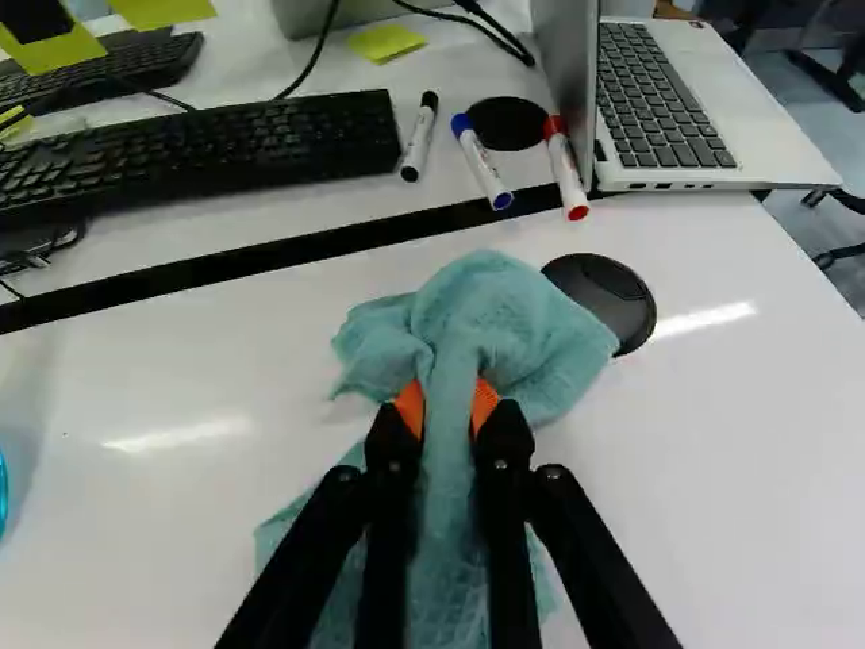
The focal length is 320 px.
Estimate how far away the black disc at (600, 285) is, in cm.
23.5
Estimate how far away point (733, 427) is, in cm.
20.0
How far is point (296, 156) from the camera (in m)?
0.273
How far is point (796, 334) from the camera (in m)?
0.227
